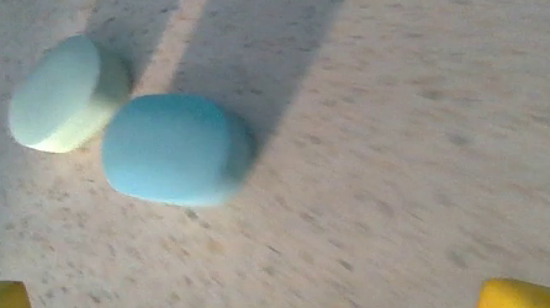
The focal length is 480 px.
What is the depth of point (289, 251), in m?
0.171
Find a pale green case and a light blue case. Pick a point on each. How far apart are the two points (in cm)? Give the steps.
Pale green case: at (65, 91), depth: about 21.0 cm
Light blue case: at (175, 148), depth: about 17.2 cm
Gap in the image plane: about 5.8 cm
Depth gap = 21.0 - 17.2 = 3.8 cm
Straight-line distance = sqrt(gap in the image plane^2 + depth gap^2) = sqrt(5.8^2 + 3.8^2) = 6.9 cm
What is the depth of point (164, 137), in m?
0.175
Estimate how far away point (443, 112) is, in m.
0.157
